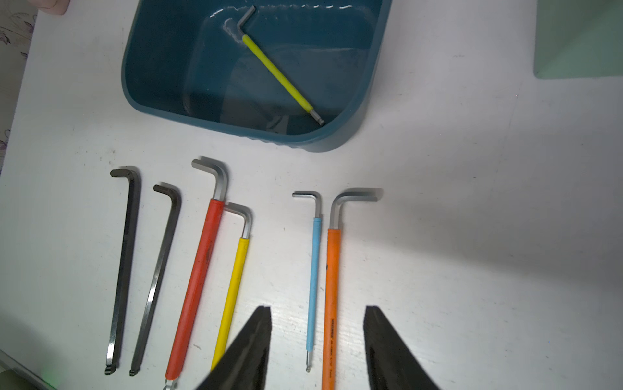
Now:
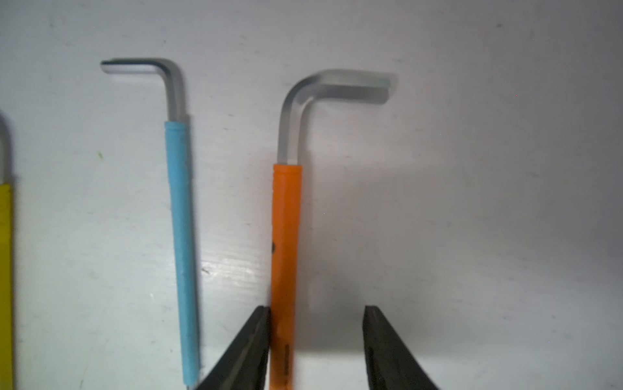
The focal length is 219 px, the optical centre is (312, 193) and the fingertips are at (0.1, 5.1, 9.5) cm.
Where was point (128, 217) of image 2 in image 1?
[291, 258]
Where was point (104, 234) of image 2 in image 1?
[280, 264]
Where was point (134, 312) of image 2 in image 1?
[286, 306]
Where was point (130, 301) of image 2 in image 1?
[285, 299]
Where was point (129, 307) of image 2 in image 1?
[284, 302]
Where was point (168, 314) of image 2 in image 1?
[301, 309]
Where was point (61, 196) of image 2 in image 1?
[266, 245]
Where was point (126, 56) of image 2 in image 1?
[300, 190]
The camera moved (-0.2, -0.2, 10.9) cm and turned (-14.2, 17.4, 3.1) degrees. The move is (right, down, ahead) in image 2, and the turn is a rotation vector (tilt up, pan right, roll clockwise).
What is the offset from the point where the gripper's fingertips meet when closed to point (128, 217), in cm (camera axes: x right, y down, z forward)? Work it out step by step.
Same point in image 1: (291, 258)
Lens distortion: small
Without the rotation = (291, 258) rotated by (14.2, -17.4, -3.1) degrees = (224, 207)
Disparity in x = 224 - 128 = 96 px
Pixels from centre = 224 - 312 = -88 px
Depth = (focal length · move right - pixels from centre · move ahead) / disparity = (219 · (-0.2) - (-88) · 10.9) / 96 = (-43.8 - (-959.2)) / 96 = 915.4 / 96 = 9.5 cm
Right of the camera = (x - centre x) · depth / focal length = (128 - 312) · 9.5 / 219 = -8.0 cm
Down from the camera = (y - centre y) · depth / focal length = (217 - 193) · 9.5 / 219 = 1.0 cm
Offset = (right, down, depth) - fingertips = (-8.0, 1.0, 9.5) - (0.1, 5.1, 9.5) = (-8.1, -4.1, 0.0) cm
If I closed now, would that point be between the fingertips? no
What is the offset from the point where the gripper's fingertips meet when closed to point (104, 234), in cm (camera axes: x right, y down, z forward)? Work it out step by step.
Same point in image 1: (280, 264)
Lens distortion: small
Without the rotation = (280, 264) rotated by (14.2, -17.4, -3.1) degrees = (213, 214)
Disparity in x = 213 - 104 = 109 px
Pixels from centre = 213 - 312 = -99 px
Depth = (focal length · move right - pixels from centre · move ahead) / disparity = (219 · (-0.2) - (-99) · 10.9) / 109 = (-43.8 - (-1079.1)) / 109 = 1035.3 / 109 = 9.5 cm
Right of the camera ≈ -9.1 cm
Down from the camera ≈ 1.6 cm
Offset = (right, down, depth) - fingertips = (-9.1, 1.6, 9.5) - (0.1, 5.1, 9.5) = (-9.2, -3.5, 0.0) cm
If I closed now, would that point be between the fingertips? no
